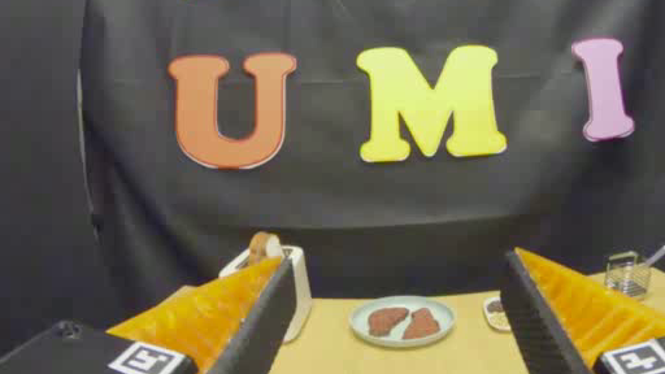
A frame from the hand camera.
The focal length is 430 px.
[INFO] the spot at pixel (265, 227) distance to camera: 98.0 centimeters
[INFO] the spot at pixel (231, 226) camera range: 99.0 centimeters
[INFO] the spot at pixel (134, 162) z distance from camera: 99.2 centimeters
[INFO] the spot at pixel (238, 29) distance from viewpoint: 95.6 centimeters
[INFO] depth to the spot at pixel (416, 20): 92.3 centimeters
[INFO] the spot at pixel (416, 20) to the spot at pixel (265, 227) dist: 66.6 centimeters
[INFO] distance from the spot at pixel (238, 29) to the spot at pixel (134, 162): 46.2 centimeters
